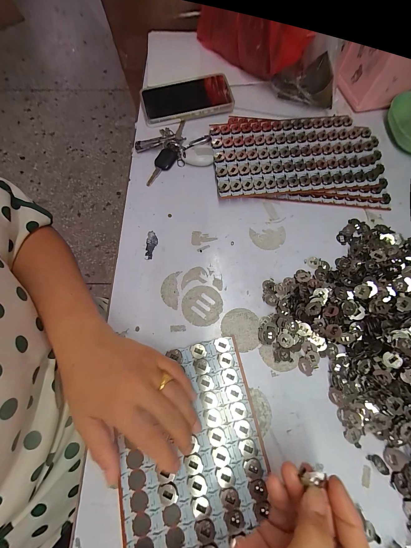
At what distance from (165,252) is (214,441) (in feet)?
0.79

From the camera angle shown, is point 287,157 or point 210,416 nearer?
point 210,416

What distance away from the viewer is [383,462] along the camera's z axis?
0.771 feet

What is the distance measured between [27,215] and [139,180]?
0.540 feet

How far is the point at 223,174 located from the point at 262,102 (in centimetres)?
21.4

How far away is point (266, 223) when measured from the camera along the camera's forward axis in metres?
0.33

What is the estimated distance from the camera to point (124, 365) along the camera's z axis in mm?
217

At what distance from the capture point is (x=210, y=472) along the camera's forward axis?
0.23m

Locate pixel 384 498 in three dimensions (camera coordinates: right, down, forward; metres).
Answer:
(0.186, 0.234, 0.226)

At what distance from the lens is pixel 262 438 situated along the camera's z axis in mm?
241

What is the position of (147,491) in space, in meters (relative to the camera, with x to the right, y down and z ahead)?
(-0.060, 0.224, 0.224)

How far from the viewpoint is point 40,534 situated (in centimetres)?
25.9

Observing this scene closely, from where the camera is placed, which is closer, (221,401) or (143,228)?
(221,401)

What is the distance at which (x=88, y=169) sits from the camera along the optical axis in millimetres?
1359

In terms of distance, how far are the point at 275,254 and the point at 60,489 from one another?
39.5 centimetres

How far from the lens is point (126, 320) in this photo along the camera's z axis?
0.29 metres

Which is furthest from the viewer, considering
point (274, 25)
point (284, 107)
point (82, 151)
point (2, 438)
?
point (82, 151)

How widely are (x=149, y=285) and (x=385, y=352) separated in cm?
30.0

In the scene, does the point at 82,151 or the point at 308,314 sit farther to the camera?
the point at 82,151

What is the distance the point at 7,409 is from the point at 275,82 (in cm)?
57.7

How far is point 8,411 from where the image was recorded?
18.0cm

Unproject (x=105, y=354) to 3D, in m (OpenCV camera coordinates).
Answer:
(-0.100, 0.080, 0.217)

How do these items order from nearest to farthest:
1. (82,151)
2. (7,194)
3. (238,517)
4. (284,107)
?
(238,517), (7,194), (284,107), (82,151)
